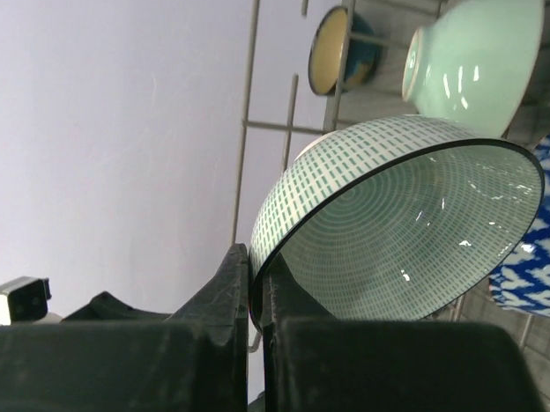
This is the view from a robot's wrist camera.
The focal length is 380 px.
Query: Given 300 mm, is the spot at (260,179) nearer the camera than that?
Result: no
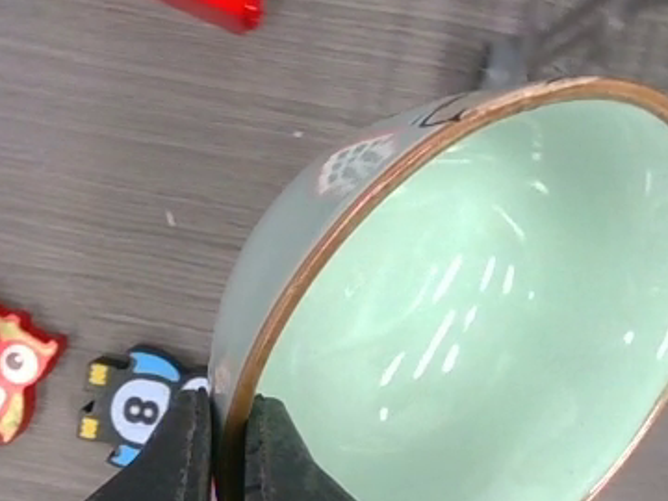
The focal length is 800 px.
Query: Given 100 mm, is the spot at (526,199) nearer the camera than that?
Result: no
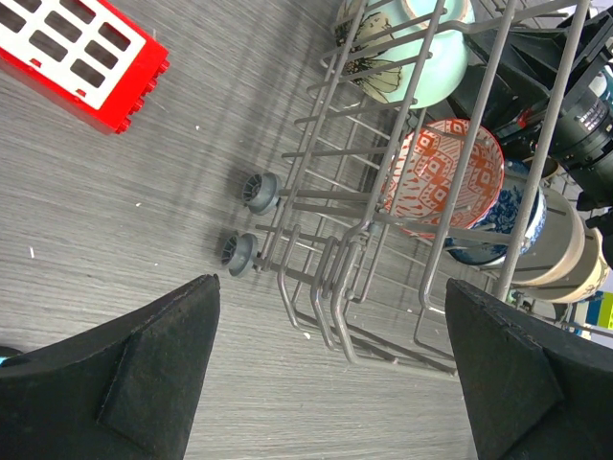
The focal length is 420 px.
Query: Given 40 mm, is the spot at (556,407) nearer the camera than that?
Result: no
